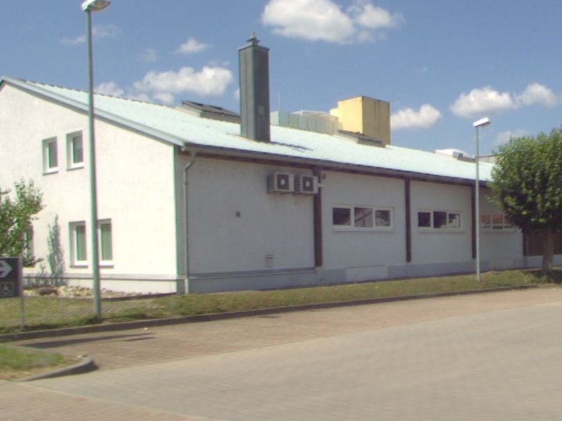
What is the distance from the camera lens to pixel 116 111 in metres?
22.5

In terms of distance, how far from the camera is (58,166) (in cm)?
2470

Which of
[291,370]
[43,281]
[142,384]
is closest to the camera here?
[142,384]

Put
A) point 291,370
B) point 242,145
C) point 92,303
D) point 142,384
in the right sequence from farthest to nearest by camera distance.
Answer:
point 242,145 → point 92,303 → point 291,370 → point 142,384

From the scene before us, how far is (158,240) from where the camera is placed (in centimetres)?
1906

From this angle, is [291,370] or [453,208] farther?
[453,208]

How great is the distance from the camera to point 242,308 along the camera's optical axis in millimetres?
15904

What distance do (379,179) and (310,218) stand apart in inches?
153

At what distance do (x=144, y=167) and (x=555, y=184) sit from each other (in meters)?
16.4

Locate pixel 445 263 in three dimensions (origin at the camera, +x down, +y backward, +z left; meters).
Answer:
(2.11, -27.14, -6.88)

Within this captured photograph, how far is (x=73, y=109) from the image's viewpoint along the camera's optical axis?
74.1ft

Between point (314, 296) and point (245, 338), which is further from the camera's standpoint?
point (314, 296)

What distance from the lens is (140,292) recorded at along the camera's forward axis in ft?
62.3

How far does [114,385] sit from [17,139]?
20142 mm

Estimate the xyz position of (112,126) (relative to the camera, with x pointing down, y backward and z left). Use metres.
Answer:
(-2.36, -20.84, 4.87)

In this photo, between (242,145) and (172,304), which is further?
(242,145)

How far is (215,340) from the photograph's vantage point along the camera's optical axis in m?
11.2

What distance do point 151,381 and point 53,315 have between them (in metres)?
7.34

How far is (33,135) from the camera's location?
24.6 meters

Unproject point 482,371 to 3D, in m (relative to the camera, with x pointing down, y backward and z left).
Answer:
(1.79, -7.34, -2.32)

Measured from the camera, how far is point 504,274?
26841 millimetres

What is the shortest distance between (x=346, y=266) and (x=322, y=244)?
154cm

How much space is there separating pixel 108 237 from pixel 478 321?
592 inches
